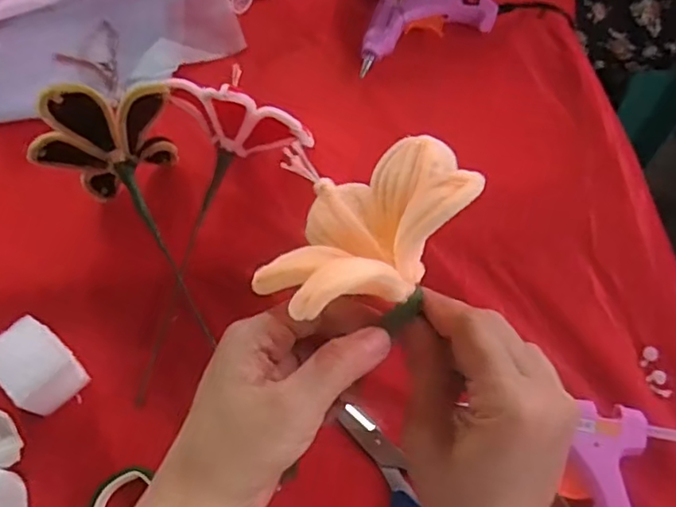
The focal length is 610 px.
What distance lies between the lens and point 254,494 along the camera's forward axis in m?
0.268

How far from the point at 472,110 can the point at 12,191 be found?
40.9cm

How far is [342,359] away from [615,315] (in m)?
0.274

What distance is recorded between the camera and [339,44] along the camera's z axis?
582mm

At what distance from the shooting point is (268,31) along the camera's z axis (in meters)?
0.593

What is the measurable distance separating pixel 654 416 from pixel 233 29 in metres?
0.491

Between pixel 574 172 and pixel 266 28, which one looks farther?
pixel 266 28

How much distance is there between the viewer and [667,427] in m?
0.418

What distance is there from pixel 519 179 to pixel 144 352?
1.074 feet

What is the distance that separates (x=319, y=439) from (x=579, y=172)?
29.9 centimetres

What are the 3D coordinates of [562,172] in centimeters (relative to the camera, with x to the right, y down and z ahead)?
(18.5, -6.7, 50.5)

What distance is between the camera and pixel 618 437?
40.1cm

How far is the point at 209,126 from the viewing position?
49.0 centimetres

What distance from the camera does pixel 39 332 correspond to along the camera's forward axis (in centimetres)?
43.6

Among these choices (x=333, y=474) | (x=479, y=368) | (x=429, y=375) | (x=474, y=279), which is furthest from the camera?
(x=474, y=279)

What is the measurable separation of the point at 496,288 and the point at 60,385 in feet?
1.076

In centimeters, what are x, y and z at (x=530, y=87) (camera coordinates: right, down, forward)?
(17.3, -14.9, 55.2)

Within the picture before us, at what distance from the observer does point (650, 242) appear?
0.479 metres

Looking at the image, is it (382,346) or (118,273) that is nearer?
(382,346)

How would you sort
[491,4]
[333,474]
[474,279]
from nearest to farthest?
1. [333,474]
2. [474,279]
3. [491,4]

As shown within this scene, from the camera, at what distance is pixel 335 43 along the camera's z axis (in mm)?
583

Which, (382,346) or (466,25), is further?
(466,25)

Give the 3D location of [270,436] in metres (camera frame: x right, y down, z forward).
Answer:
(-0.028, 0.078, 0.259)
